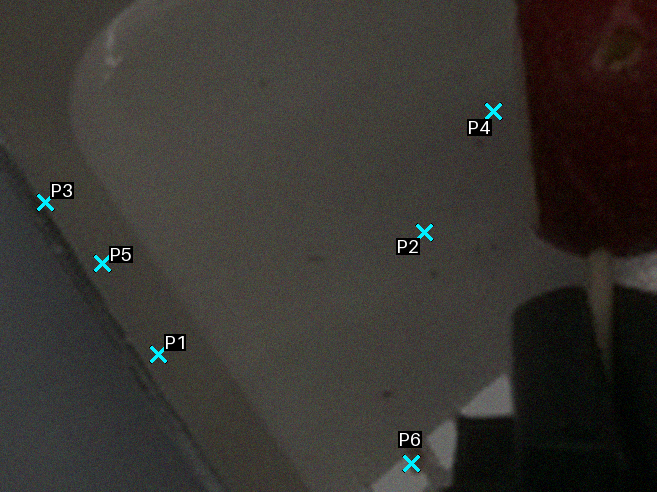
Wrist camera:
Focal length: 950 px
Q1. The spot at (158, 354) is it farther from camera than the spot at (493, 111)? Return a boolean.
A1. false

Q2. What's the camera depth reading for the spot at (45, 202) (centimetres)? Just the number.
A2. 13.0

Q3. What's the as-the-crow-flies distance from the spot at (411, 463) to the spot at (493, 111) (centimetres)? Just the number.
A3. 5.6

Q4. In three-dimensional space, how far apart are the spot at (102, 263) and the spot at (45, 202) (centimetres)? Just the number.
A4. 1.0

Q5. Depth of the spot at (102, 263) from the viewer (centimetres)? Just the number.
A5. 13.4

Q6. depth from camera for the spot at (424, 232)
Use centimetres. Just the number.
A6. 13.8

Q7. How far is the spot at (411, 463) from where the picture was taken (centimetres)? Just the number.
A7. 12.4

